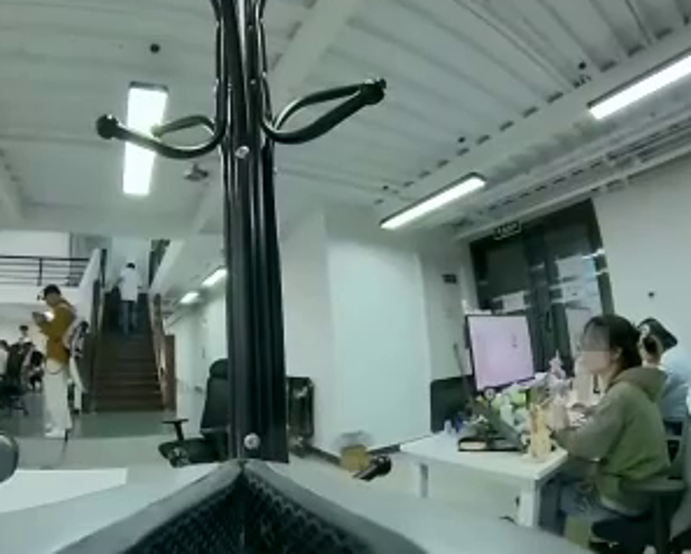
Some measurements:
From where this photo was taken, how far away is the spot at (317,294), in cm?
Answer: 393
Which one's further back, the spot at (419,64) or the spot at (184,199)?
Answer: spot at (184,199)
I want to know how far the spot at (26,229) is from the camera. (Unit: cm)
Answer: 282
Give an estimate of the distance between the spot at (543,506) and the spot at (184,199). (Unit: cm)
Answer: 388
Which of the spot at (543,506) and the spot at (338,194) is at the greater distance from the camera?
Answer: spot at (338,194)
